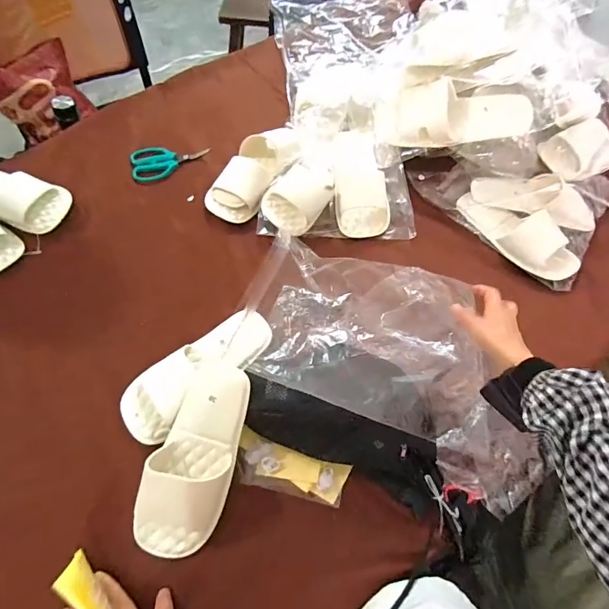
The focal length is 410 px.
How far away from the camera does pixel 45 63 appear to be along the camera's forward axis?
1100mm

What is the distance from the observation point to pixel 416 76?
795 millimetres

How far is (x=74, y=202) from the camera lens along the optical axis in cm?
72.9

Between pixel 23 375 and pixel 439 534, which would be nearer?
pixel 439 534

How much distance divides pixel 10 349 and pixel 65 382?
0.094 meters

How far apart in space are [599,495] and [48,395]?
0.705 m

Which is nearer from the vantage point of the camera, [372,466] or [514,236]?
[372,466]

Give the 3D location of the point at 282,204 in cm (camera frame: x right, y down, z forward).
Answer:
(-3.9, -17.7, 71.5)

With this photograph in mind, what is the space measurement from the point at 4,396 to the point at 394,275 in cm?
62.1

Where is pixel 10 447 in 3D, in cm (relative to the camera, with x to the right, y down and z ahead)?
(-43.2, 21.1, 59.8)

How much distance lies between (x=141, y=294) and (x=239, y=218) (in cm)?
21.8

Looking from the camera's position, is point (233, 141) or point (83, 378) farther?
point (233, 141)

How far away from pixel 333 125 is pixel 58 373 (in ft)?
2.136

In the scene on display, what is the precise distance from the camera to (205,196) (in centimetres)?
74.6

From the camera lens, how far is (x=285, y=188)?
71.3 centimetres

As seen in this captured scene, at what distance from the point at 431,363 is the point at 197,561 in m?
0.405

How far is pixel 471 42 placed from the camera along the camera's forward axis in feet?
2.502

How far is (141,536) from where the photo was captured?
49.3 centimetres

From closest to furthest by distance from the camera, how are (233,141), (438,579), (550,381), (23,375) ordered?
(550,381) → (438,579) → (23,375) → (233,141)

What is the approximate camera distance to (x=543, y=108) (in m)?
0.702

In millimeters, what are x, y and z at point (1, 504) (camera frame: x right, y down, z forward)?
(-445, 294, 597)

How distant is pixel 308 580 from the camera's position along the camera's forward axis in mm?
505

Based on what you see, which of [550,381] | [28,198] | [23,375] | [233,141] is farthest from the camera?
[233,141]
